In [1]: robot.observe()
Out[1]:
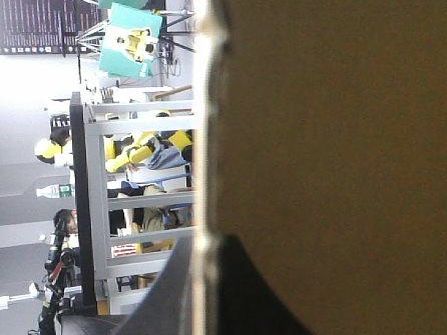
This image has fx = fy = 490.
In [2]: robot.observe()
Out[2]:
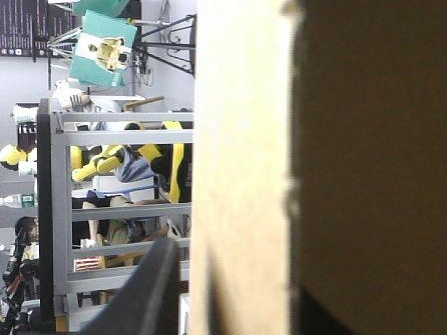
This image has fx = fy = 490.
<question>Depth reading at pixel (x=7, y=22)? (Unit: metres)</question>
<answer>5.26 meters</answer>
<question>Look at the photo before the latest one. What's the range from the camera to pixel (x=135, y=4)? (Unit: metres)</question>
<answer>3.19 meters</answer>
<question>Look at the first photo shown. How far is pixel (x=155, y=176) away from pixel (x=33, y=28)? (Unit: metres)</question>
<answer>2.87 meters</answer>
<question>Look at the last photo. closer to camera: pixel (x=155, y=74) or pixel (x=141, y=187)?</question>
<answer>pixel (x=141, y=187)</answer>
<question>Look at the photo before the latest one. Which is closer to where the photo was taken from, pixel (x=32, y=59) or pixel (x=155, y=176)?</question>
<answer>pixel (x=155, y=176)</answer>
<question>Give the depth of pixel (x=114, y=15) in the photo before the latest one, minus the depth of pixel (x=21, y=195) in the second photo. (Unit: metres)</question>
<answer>0.86 meters</answer>
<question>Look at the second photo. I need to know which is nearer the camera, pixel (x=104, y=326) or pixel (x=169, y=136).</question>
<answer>pixel (x=104, y=326)</answer>
